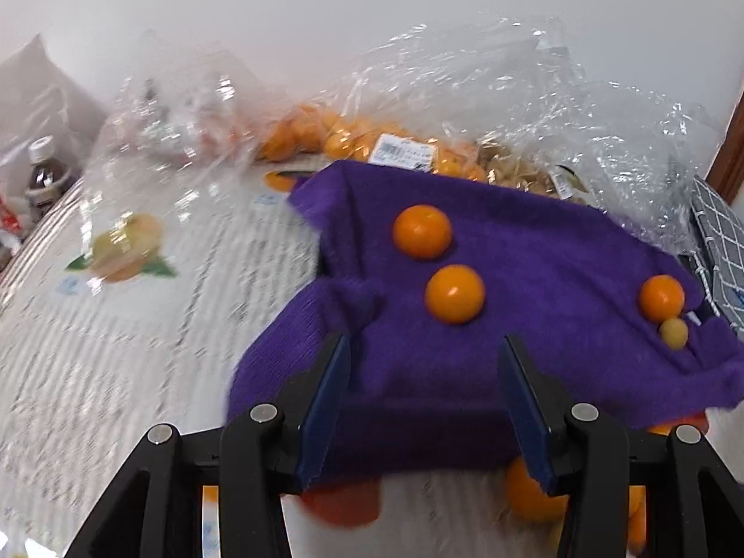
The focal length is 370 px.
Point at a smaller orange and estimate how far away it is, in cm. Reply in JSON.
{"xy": [662, 293], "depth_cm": 25.3}
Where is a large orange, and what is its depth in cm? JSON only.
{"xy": [530, 503], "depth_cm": 12.0}
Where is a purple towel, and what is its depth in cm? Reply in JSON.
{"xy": [563, 275], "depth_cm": 28.9}
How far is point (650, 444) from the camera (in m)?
0.064
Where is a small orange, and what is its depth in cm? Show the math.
Position in the image: (454, 296)
Edges: (424, 294), (485, 294)
Span in the image = 485 - 424 = 61 px
True span ~ 3.5 cm
Distance = focal length * true span / span in the image = 370 * 3.5 / 61 = 21.2 cm
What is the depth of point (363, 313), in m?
0.194
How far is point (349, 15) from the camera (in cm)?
35.5
